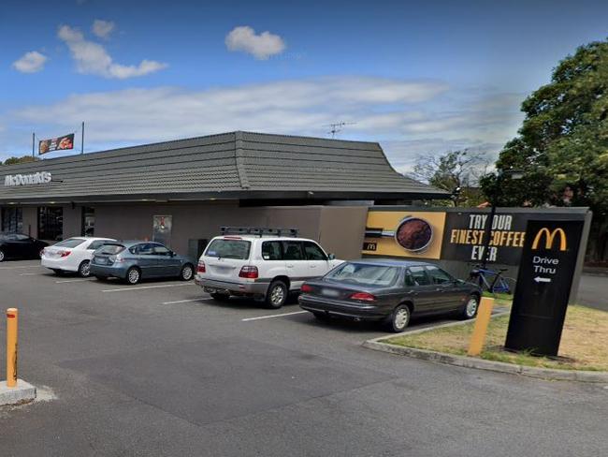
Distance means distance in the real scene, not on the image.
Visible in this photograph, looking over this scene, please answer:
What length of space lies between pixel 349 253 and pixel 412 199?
5678 millimetres

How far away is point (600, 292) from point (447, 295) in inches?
490

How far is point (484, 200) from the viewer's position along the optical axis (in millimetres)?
43219

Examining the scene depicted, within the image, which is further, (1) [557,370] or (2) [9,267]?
(2) [9,267]

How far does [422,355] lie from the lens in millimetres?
8398

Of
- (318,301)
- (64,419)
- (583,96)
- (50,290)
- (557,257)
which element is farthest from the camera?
(583,96)

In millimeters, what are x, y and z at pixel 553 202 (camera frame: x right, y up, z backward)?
(16224, 1674, -35250)

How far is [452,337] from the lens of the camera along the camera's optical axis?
980 centimetres

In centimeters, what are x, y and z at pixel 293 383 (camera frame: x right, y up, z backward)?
(-13, -191, -669)

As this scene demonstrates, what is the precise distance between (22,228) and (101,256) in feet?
68.7

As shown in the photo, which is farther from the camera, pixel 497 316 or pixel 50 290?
pixel 50 290

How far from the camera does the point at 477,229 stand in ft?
57.6

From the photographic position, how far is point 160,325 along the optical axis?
10250mm

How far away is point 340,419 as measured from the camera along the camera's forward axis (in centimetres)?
548

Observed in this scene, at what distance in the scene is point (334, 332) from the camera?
1022 centimetres

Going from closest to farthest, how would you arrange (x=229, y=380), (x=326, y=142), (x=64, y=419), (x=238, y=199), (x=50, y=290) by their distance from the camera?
(x=64, y=419) < (x=229, y=380) < (x=50, y=290) < (x=238, y=199) < (x=326, y=142)

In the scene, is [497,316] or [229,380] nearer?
[229,380]

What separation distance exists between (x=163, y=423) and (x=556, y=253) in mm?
6189

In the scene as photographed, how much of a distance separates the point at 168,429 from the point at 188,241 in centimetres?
1840

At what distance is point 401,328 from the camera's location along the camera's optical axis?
10562mm

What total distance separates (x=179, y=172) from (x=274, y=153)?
437 cm

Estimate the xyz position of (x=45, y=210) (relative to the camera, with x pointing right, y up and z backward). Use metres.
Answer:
(-15.62, 1.10, -32.72)

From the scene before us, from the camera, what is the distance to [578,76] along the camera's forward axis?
32875mm
